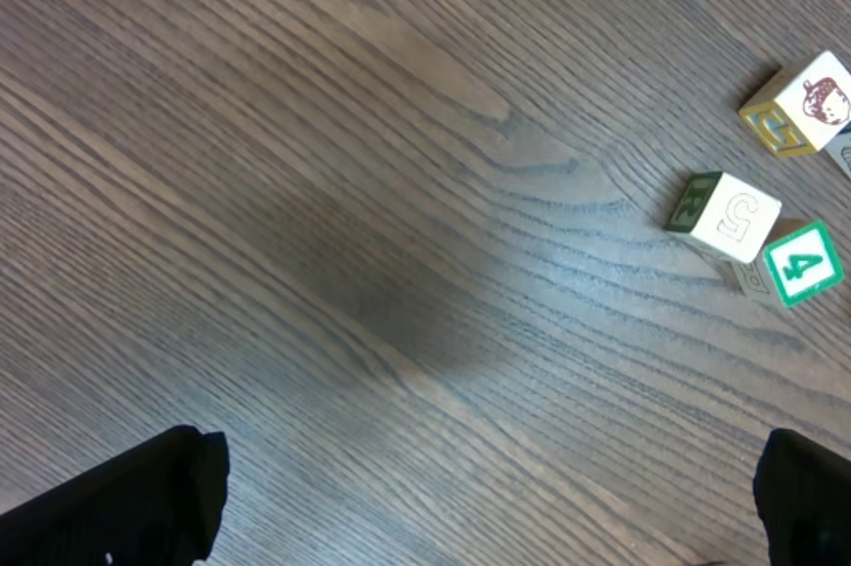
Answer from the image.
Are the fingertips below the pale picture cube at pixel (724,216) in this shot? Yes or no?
yes
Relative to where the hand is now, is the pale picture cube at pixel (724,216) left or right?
right
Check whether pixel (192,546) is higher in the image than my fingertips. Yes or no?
no
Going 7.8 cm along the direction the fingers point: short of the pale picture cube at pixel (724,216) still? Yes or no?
yes
